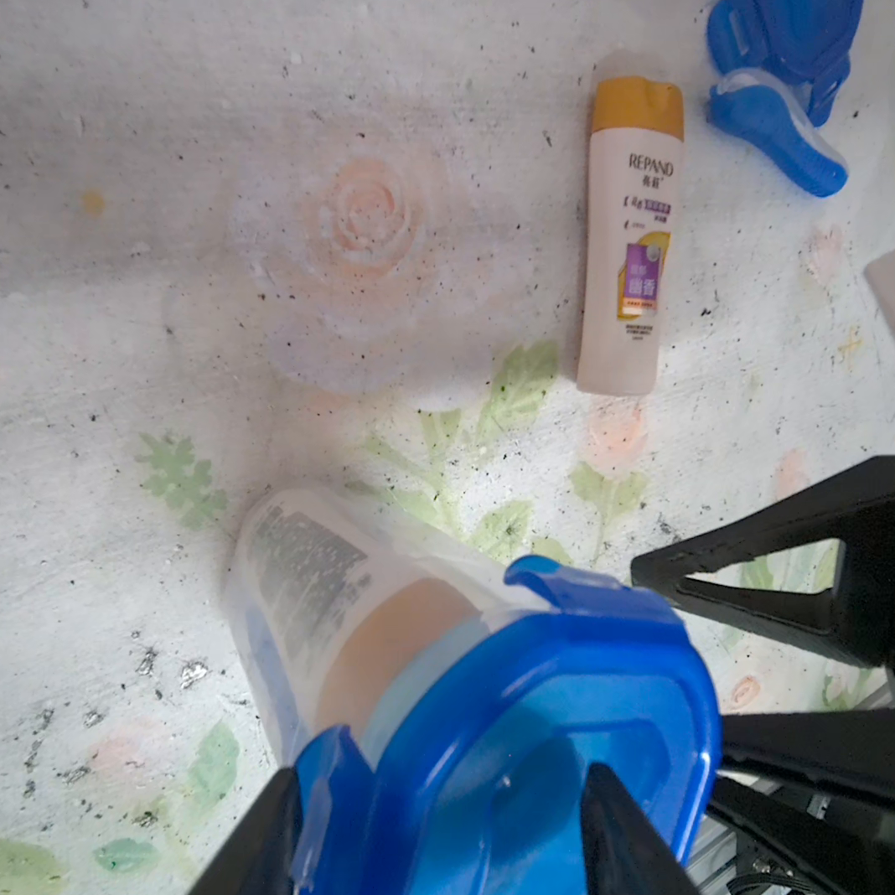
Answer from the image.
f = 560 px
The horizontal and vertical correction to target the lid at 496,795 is 8 millimetres right and 5 millimetres up.
